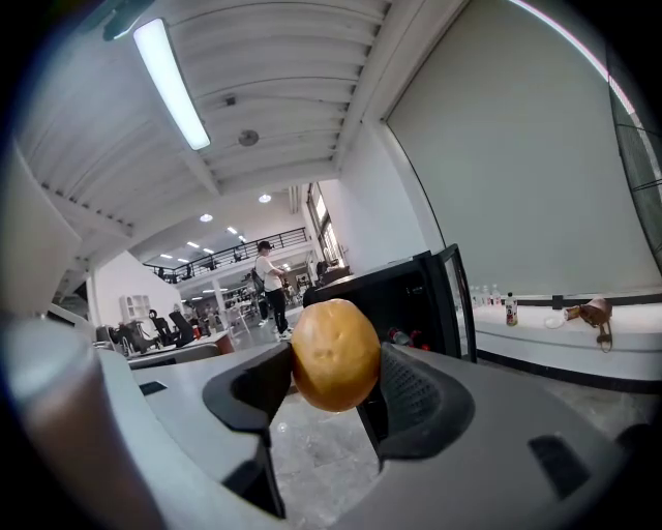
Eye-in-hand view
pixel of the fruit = (335, 355)
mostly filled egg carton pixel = Not in the image.
